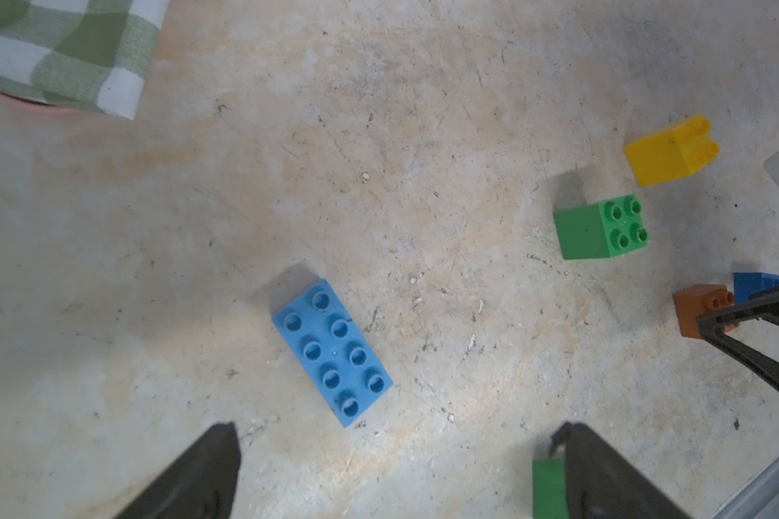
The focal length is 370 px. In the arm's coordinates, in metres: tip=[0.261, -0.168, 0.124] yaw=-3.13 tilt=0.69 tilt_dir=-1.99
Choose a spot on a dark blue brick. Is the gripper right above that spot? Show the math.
Dark blue brick: at (314, 322)
Going straight down, the gripper lands at: (323, 358)
Error right in the image ≈ -0.005 m
Error up in the image ≈ 0.016 m
Image right, in the arm's axes = (cos(yaw), sin(yaw)) = (cos(-3.13), sin(-3.13)) = (-1.000, -0.012)
Image up, in the arm's axes = (-sin(yaw), cos(yaw)) = (0.012, -1.000)
Move = error right · image right + error up · image up = -0.005 · (-1.000, -0.012) + 0.016 · (0.012, -1.000) = (0.005, -0.016) m
New position = tip + move = (0.261, -0.168) + (0.005, -0.016) = (0.266, -0.184) m
Distance to move = √(0.005² + (-0.016)²) = 0.017 m
Lined up (within 0.02 m)? 0.017 < 0.02, so yes
